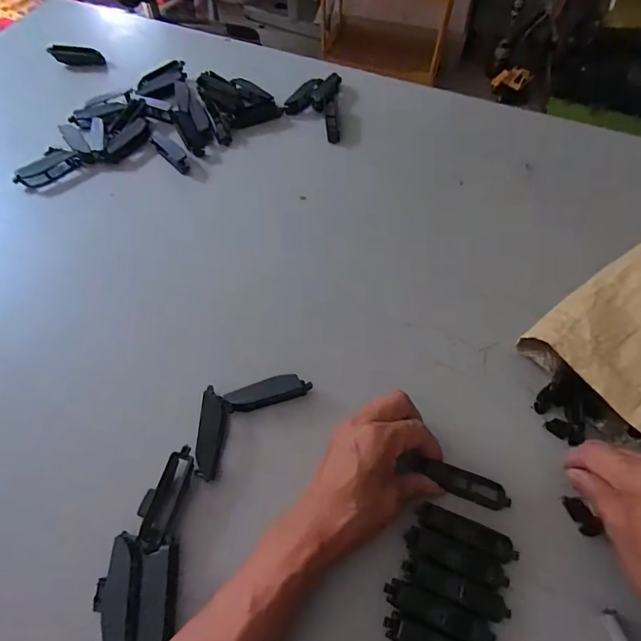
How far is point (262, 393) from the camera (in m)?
0.353
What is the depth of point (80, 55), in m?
0.594
